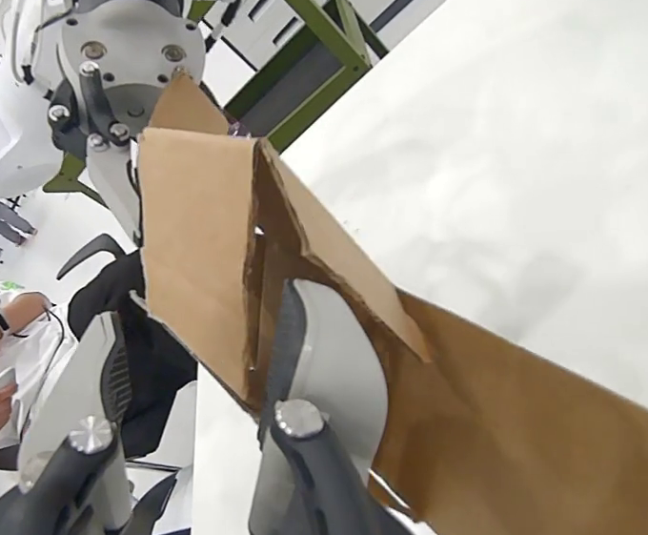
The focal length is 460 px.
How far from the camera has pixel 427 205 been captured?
0.418 meters

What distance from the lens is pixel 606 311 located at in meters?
0.295

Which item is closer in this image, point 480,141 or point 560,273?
point 560,273

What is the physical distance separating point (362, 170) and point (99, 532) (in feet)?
1.512

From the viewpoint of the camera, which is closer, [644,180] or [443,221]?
[644,180]

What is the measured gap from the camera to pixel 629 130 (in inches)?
13.16

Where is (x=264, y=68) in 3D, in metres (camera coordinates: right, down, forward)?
(-0.146, -0.483, 1.124)

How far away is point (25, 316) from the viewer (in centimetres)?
88.5

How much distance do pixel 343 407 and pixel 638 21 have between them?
1.295 ft

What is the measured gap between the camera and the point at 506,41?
1.447ft

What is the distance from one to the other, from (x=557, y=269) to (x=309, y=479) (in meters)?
0.293

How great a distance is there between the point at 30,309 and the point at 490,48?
948 millimetres

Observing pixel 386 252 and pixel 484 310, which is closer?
pixel 484 310

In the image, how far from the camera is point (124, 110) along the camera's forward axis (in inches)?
8.44

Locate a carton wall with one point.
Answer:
(191, 251)

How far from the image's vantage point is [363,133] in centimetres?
52.5

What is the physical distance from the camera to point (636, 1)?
36.8 centimetres

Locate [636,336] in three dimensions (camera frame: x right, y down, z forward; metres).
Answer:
(0.169, 0.038, 0.281)
